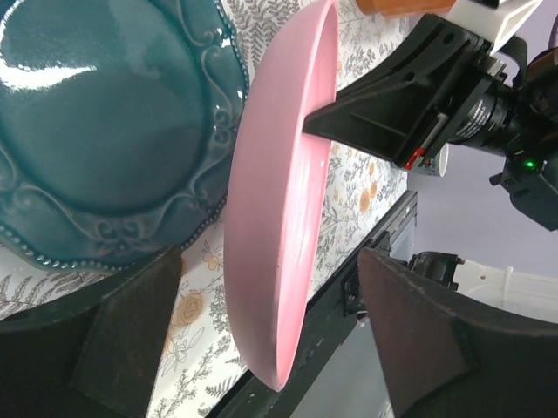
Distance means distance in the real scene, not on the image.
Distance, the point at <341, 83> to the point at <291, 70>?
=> 35.3 cm
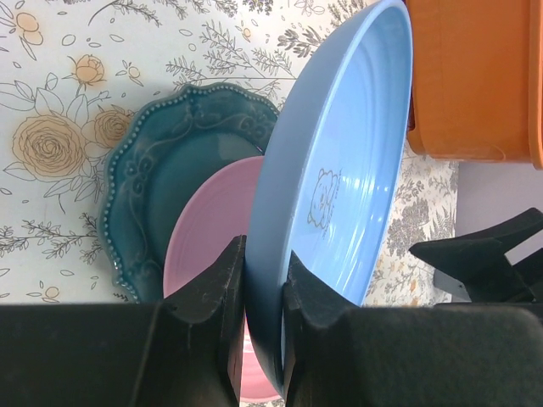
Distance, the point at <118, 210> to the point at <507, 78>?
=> 44.6 cm
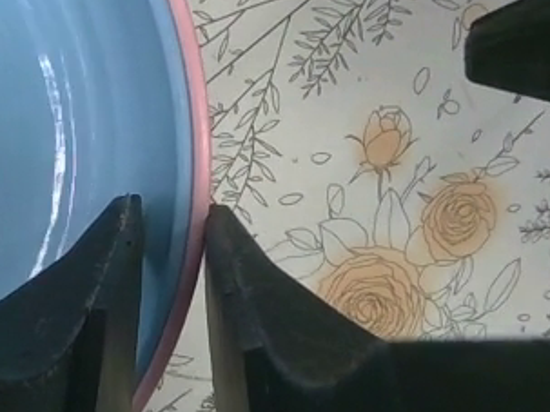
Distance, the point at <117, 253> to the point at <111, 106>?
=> 5.3 cm
